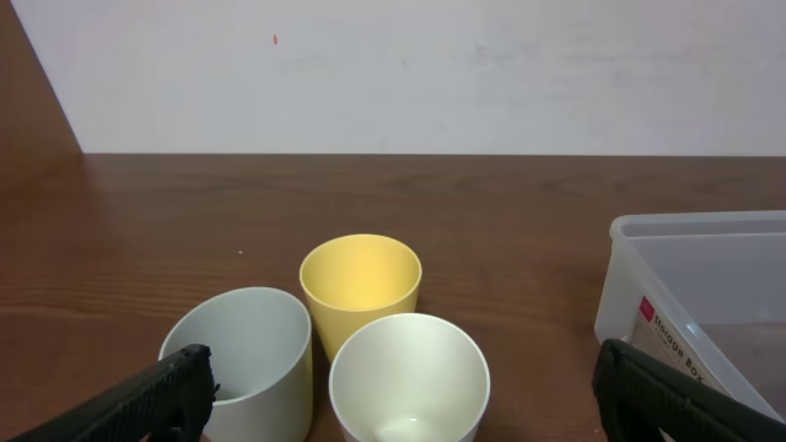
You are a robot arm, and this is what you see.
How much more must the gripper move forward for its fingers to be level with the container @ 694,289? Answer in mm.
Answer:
about 176 mm
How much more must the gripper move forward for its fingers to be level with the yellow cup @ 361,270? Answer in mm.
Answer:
about 178 mm
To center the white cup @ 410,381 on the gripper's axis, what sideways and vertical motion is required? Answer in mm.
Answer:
9 mm to the right / 116 mm down
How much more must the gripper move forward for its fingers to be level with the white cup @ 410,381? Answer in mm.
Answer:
about 100 mm
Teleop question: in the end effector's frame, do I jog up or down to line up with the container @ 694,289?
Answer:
down
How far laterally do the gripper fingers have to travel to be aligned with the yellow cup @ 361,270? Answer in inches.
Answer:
1.0 in to the left
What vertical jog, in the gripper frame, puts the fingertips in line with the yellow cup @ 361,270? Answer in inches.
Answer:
3.5 in down
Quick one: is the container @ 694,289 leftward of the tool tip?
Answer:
no
